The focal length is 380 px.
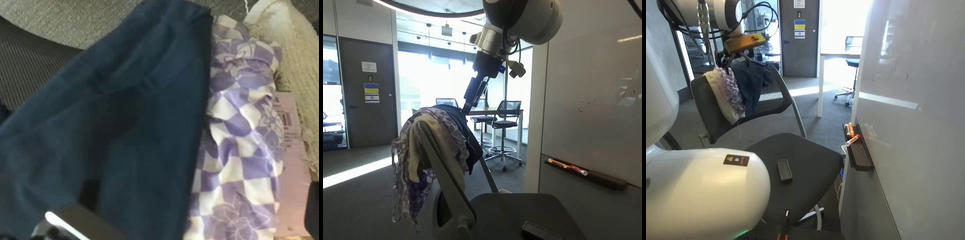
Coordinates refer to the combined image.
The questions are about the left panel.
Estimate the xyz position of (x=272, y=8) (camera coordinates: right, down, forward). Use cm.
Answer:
(8.5, -8.4, 30.4)

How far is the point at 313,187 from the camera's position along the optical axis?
16.1cm

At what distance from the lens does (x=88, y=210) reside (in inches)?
4.79

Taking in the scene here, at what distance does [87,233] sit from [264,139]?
5.98 inches

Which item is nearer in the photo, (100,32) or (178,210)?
(178,210)

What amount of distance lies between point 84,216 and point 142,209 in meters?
0.11

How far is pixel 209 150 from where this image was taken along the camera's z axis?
0.23 meters

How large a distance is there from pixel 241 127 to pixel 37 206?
13.4 centimetres

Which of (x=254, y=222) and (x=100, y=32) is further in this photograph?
(x=100, y=32)

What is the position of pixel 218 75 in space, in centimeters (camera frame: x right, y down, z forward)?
(3.7, -2.8, 25.0)

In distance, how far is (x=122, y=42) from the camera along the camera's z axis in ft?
0.86

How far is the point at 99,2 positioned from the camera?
137.5 centimetres

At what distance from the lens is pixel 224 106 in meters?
0.24

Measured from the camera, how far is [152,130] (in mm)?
240

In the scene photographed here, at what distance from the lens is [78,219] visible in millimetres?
109

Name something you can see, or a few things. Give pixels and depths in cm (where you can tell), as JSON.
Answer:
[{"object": "pink tag", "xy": [292, 179]}, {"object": "purple-and-cream patterned garment", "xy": [239, 158], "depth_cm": 22.9}]

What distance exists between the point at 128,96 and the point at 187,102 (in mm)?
38

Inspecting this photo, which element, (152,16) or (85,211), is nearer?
(85,211)
